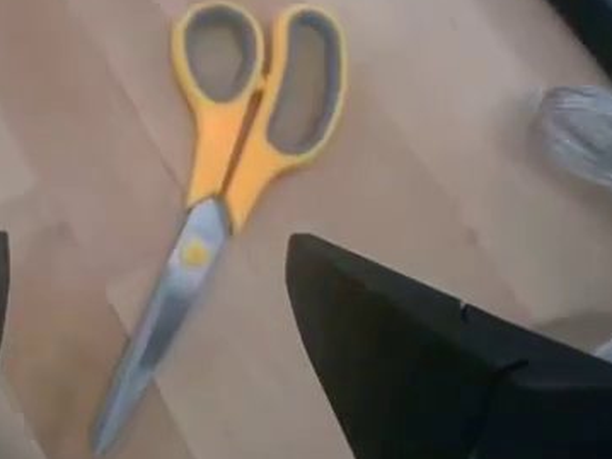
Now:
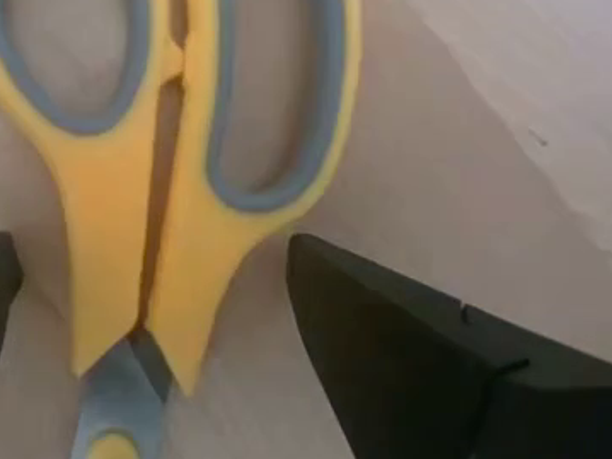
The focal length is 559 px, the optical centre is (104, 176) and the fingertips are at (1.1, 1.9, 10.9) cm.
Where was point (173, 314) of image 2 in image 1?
[237, 192]
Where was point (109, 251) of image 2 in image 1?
[209, 150]
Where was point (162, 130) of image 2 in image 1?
[248, 114]
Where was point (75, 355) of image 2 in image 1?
[186, 196]
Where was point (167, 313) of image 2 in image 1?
[235, 191]
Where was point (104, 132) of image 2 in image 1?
[225, 101]
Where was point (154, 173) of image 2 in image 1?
[241, 130]
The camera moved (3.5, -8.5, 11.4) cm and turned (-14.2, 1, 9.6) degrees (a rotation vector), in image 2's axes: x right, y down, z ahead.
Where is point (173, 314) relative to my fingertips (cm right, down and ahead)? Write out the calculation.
Match in image 1: (237, 192)
Lens distortion: small
Without the rotation = (237, 192) rotated by (14.2, -1, -9.6) degrees = (219, 30)
Parallax in y = 30 - 314 = -284 px
Pixels from centre = 30 - 176 = -146 px
Depth = (focal length * move down - pixels from centre * move ahead) / parallax = (559 * (-8.5) - (-146) * 11.4) / (-284) = (-4751.5 - (-1664.4)) / (-284) = -3087.1 / (-284) = 10.9 cm
Right of the camera = (x - centre x) * depth / focal length = (173 - 104) * 10.9 / 559 = 1.3 cm
Down from the camera = (y - centre y) * depth / focal length = (314 - 176) * 10.9 / 559 = 2.7 cm
From the fingertips = (right, down, depth) - fingertips = (1.3, 2.7, 10.9) - (1.1, 1.9, 10.9) = (0.2, 0.8, 0.0) cm
Would closing now pinch that exact spot? yes
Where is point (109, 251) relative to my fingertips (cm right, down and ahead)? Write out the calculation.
Match in image 1: (209, 150)
Lens distortion: small
Without the rotation = (209, 150) rotated by (14.2, -1, -9.6) degrees = (186, -10)
Parallax in y = -10 - 251 = -261 px
Pixels from centre = -10 - 176 = -186 px
Depth = (focal length * move down - pixels from centre * move ahead) / parallax = (559 * (-8.5) - (-186) * 11.4) / (-261) = (-4751.5 - (-2120.4)) / (-261) = -2631.1 / (-261) = 10.1 cm
Right of the camera = (x - centre x) * depth / focal length = (109 - 104) * 10.1 / 559 = 0.1 cm
Down from the camera = (y - centre y) * depth / focal length = (251 - 176) * 10.1 / 559 = 1.4 cm
From the fingertips = (right, down, depth) - fingertips = (0.1, 1.4, 10.1) - (1.1, 1.9, 10.9) = (-1.0, -0.5, -0.8) cm
Would closing now pinch that exact spot? yes
